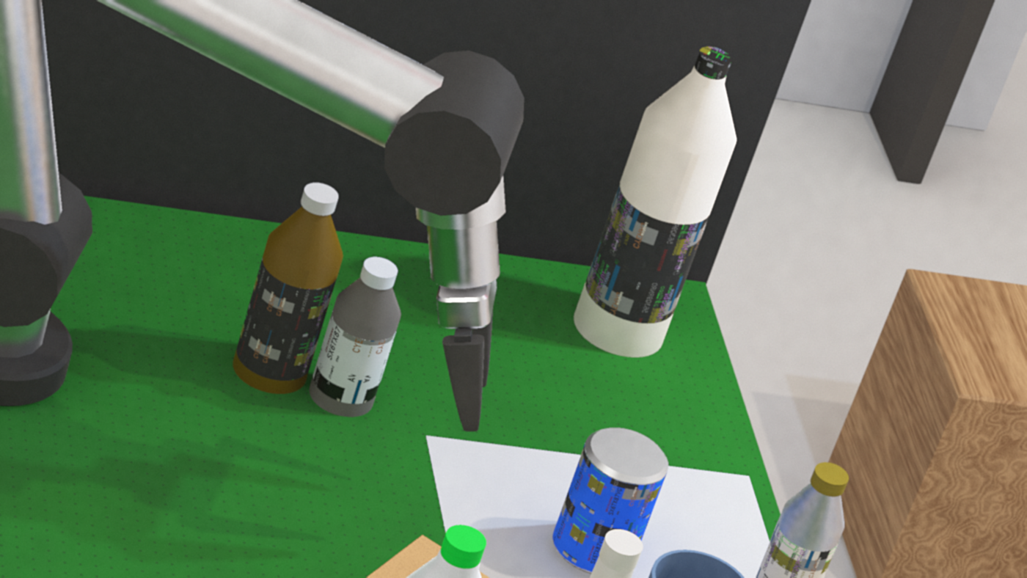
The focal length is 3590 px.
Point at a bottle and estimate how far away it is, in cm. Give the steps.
Location: (659, 213)
Opposite edges: (619, 184), (708, 216)
Apparent size = √((708 - 619)² + (216 - 184)²) = 95 px
Physical size ≈ 8.7 cm
Distance = focal length × physical size / apparent size = 3590 × 8.7 / 95 = 328.8 cm
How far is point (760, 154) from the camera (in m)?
5.567
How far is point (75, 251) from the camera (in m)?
3.021
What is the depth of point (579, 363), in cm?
333.7
